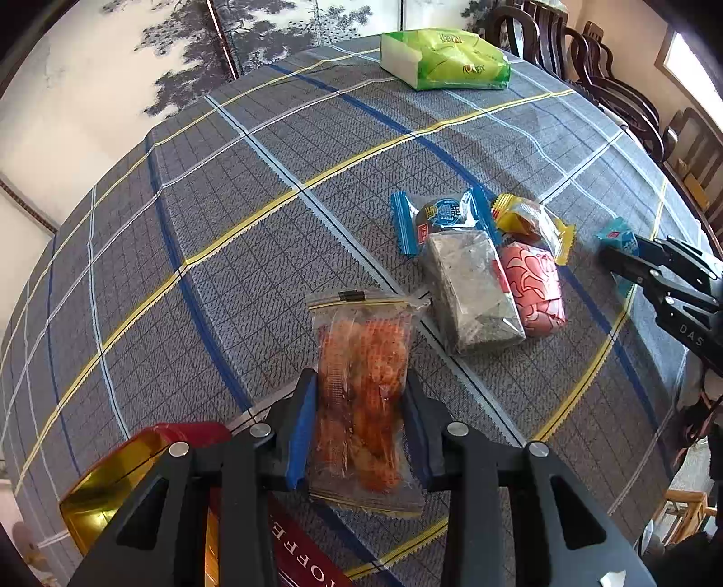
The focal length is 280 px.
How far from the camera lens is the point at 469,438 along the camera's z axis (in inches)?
2.78

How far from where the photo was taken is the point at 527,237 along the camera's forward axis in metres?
0.145

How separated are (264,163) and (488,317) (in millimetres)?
197

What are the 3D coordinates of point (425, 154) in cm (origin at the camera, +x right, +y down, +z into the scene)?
(5.1, -11.8, 18.8)

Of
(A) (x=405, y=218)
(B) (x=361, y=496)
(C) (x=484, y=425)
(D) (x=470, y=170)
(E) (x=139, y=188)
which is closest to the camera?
(B) (x=361, y=496)

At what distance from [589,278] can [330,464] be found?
203 millimetres

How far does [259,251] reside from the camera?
0.166m

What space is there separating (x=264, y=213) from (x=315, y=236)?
44 mm

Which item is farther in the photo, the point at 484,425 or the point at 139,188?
the point at 139,188

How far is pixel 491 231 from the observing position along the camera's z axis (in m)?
0.151

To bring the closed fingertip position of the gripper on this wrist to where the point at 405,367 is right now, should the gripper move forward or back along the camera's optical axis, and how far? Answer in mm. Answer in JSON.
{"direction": "back", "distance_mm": 26}

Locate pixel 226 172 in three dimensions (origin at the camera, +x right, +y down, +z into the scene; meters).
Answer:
(-0.112, -0.113, 0.195)

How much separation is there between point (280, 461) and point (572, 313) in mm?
182

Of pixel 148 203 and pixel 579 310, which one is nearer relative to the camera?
pixel 579 310

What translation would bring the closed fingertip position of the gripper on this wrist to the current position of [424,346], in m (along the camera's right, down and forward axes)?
(0.034, -0.014, 0.012)

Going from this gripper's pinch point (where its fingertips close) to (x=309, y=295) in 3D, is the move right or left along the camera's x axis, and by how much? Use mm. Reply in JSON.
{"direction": "left", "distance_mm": 28}

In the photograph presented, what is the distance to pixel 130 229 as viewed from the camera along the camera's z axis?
0.186m

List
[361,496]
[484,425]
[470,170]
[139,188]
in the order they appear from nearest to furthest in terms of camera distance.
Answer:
[361,496], [484,425], [470,170], [139,188]

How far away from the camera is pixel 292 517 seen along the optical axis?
4.51 inches

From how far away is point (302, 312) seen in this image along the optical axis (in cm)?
15.1

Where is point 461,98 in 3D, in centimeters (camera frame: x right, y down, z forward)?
(10.8, -22.3, 22.2)

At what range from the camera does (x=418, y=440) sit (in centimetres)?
7.6

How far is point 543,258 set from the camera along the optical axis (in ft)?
0.429

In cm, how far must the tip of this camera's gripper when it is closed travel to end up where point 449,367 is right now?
4.8

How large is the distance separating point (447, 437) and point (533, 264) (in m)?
0.107

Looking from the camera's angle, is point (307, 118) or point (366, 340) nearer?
point (366, 340)

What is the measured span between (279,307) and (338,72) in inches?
11.80
